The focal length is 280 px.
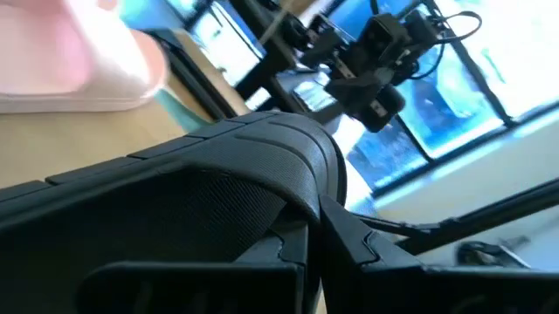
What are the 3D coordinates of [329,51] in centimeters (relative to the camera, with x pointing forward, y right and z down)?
(39.3, 6.6, -15.1)

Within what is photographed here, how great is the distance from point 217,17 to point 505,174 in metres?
3.283

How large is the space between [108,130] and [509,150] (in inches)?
138.59

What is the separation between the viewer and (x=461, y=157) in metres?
3.097

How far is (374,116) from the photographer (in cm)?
40.1

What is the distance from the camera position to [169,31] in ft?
2.163

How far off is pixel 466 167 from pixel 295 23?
9.320 ft

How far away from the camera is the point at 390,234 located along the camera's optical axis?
0.641 metres

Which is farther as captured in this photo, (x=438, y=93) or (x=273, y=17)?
(x=438, y=93)

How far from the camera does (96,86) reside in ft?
0.753

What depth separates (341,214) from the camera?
3.42 inches

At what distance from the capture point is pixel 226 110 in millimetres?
678

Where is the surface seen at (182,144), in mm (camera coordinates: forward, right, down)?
(113, -40, -6)

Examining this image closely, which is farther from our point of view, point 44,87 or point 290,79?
point 290,79

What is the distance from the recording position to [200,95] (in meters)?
0.630

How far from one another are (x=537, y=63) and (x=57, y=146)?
3777 millimetres

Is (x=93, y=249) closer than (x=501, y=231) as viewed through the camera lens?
Yes
